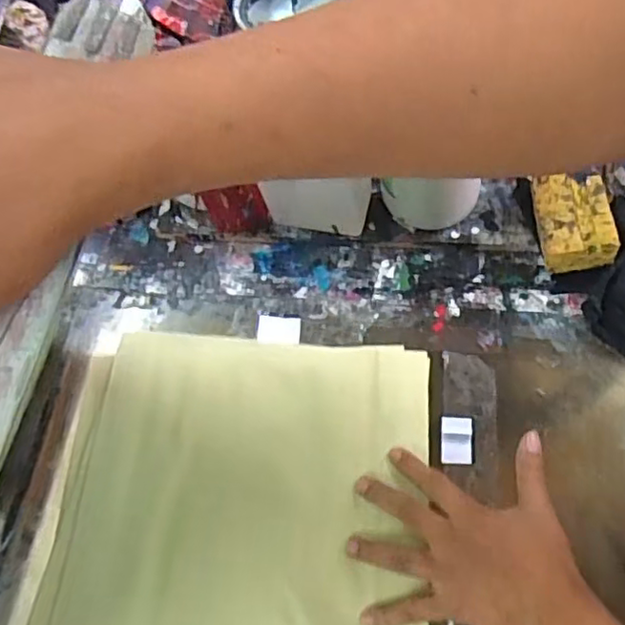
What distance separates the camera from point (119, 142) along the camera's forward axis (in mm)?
194

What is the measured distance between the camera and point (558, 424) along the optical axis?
1.832 feet

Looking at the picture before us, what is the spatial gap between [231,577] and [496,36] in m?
0.474

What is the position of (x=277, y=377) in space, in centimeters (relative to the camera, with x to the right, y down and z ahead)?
(-2.9, 5.8, 60.3)

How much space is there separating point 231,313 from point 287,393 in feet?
0.356

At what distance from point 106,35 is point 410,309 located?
41.5cm

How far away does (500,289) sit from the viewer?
0.609 meters

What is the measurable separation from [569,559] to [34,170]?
1.427 feet

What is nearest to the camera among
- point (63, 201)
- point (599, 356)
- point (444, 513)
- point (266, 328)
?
point (63, 201)

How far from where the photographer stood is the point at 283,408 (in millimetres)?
594

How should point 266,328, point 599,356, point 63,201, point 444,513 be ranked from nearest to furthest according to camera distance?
point 63,201
point 444,513
point 599,356
point 266,328

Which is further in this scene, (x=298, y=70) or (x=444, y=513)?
(x=444, y=513)

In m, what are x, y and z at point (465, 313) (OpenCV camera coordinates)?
(0.152, 0.001, 0.610)

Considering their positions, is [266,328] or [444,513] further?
[266,328]

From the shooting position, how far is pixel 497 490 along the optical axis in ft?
1.784

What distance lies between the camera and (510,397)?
22.56 inches

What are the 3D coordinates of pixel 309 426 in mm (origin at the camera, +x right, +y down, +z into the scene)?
(1, 101, 587)

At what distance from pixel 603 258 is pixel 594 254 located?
0.011 metres

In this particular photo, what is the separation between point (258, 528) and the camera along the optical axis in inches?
22.00

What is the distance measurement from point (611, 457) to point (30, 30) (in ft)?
2.108

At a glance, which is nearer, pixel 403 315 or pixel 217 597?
pixel 217 597

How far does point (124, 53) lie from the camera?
0.874ft

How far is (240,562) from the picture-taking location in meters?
0.548
